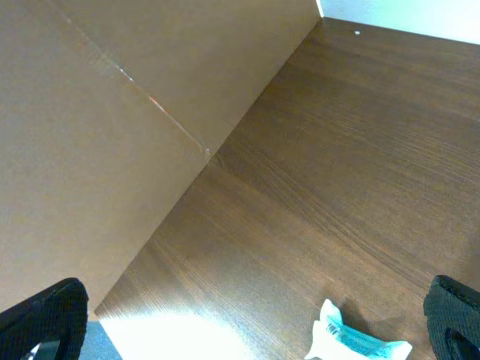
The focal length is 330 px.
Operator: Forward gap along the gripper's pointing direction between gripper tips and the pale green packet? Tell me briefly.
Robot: About 20.3 cm, forward only.
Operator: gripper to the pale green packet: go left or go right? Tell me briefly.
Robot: Right, as far as I can tell.
